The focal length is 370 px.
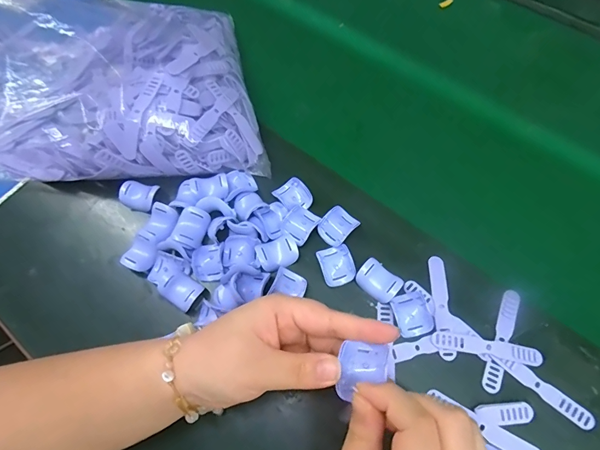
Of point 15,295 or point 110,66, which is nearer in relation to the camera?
point 15,295

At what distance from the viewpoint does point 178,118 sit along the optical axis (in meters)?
0.371

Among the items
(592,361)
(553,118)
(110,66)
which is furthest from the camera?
(553,118)

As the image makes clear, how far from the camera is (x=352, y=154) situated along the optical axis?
2.561 feet

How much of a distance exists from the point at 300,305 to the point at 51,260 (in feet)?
0.962

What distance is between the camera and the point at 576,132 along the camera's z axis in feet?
1.928

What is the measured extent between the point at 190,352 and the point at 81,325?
17.6cm

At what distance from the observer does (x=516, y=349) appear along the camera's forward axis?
1.057ft

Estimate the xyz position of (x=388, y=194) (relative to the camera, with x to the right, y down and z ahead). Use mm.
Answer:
(181, -62, 761)

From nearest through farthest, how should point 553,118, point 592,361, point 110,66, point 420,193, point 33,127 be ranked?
1. point 592,361
2. point 33,127
3. point 110,66
4. point 553,118
5. point 420,193

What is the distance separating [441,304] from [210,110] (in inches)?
11.72

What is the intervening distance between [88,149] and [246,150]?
0.173 m

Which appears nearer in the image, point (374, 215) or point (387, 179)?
point (374, 215)

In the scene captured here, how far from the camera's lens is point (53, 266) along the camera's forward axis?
1.256 ft

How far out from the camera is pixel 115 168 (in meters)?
0.390

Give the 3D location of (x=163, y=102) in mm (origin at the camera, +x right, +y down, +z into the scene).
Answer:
(-136, -122, 369)

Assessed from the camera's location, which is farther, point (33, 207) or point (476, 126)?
point (476, 126)

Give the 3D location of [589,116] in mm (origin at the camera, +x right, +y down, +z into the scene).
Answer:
(445, -167, 569)

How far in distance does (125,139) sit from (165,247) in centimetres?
11.7

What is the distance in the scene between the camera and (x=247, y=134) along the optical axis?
15.94 inches

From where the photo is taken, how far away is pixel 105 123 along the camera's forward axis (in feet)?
1.192

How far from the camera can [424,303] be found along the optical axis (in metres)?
0.333

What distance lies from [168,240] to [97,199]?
13.0 cm
